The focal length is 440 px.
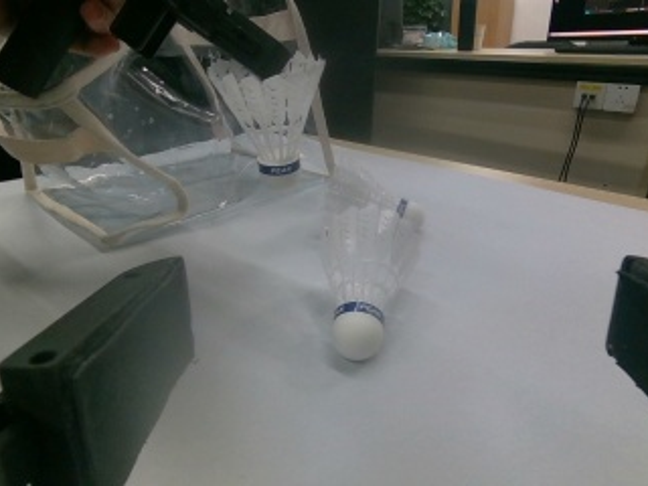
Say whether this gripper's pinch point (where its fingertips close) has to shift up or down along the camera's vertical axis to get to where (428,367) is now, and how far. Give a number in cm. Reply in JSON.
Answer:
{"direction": "down", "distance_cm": 5.6}

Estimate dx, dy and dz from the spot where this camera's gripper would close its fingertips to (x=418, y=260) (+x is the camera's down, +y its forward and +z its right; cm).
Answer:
(0.6, 20.5, 5.1)

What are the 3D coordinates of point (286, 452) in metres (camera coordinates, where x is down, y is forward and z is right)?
(0.084, 0.177, -0.014)

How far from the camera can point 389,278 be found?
23.7 cm

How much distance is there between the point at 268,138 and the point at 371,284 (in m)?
0.10

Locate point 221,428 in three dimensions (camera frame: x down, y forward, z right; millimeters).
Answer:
(79, 191, -43)

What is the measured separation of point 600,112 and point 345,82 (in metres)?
0.87

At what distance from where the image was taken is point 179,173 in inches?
21.17

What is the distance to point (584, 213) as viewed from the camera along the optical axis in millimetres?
375

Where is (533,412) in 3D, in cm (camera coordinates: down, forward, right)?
(7.4, 18.6, 9.2)

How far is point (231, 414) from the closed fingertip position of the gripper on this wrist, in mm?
124

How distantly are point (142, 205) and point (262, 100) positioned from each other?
226mm

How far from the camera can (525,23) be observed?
1.91 m

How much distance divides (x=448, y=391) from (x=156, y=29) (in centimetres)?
25.3

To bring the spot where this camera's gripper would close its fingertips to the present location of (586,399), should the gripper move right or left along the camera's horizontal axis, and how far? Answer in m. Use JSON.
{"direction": "right", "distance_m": 0.100}

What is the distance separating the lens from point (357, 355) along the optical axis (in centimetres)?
21.5

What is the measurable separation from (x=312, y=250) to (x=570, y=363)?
0.622ft

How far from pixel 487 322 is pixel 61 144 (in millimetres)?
289

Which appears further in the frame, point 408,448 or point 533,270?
point 533,270

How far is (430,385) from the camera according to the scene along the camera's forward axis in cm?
20.4

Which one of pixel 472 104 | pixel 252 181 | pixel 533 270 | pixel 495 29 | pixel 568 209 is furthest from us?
pixel 495 29

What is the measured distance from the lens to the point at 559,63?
1.39 metres

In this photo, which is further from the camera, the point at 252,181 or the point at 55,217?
the point at 252,181

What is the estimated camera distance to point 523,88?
1.49 meters

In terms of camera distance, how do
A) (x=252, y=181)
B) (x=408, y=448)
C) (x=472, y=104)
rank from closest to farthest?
(x=408, y=448)
(x=252, y=181)
(x=472, y=104)

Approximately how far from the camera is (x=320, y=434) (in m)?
0.18

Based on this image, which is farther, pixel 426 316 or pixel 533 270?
pixel 533 270
